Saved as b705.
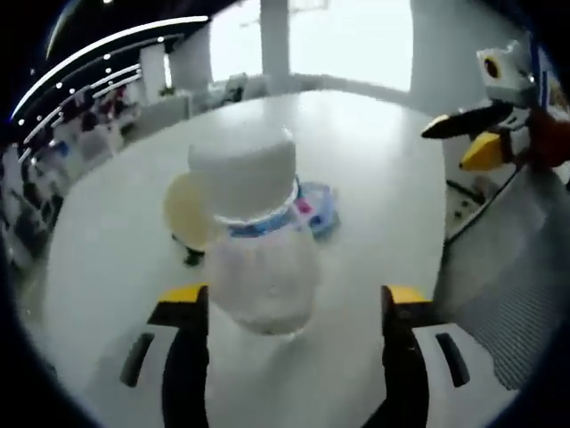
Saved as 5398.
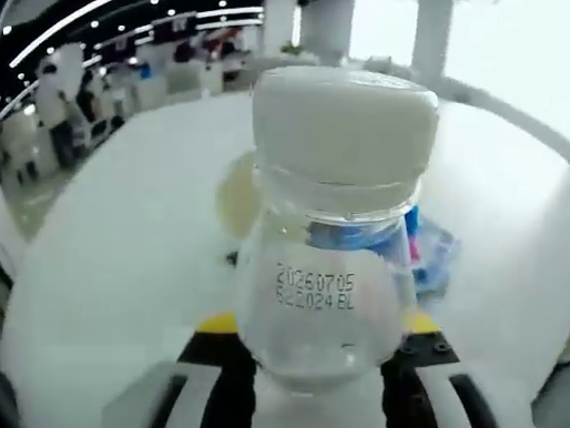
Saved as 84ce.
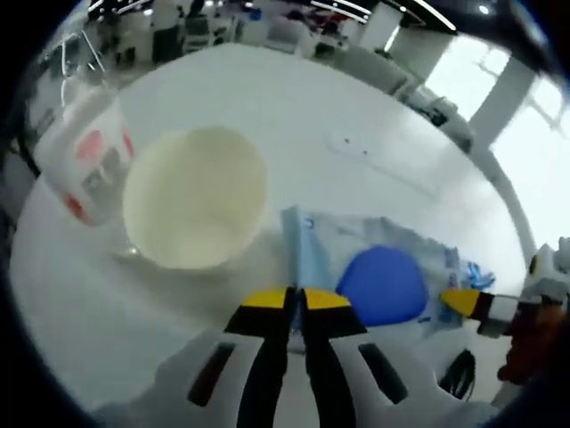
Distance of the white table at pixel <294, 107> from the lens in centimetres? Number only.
29.0

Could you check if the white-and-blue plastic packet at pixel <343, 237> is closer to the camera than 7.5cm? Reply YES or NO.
NO

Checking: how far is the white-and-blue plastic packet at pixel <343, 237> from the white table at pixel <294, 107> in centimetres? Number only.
24.5

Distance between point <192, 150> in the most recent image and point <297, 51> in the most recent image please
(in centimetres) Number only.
234.0

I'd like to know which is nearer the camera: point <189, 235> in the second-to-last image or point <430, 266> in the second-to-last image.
point <430, 266> in the second-to-last image

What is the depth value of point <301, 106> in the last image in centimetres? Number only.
29.9

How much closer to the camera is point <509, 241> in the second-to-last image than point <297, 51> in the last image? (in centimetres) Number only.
138.1

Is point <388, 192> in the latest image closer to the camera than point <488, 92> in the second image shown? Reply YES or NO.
YES

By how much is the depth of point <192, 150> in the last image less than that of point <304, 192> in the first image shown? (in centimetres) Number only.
20.6

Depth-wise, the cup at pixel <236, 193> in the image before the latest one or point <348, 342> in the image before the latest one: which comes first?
point <348, 342> in the image before the latest one

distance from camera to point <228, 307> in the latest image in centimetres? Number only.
11.8

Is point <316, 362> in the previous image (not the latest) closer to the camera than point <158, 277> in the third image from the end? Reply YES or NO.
YES

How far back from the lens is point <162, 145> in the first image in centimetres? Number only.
55.0

